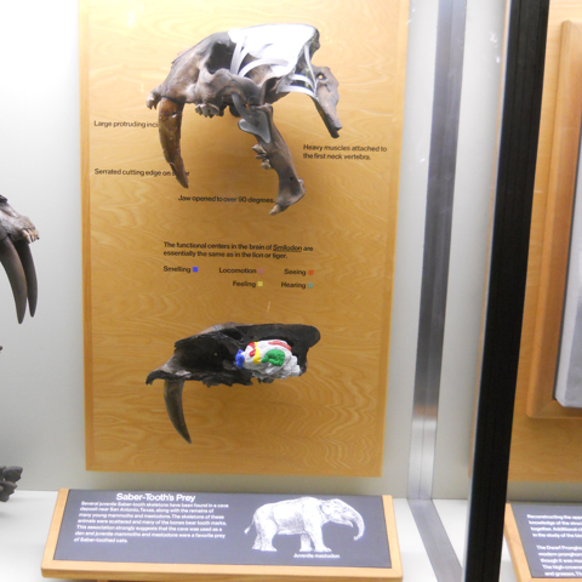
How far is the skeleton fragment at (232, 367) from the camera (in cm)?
158.3
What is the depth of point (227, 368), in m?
1.528
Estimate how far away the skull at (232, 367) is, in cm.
158.3
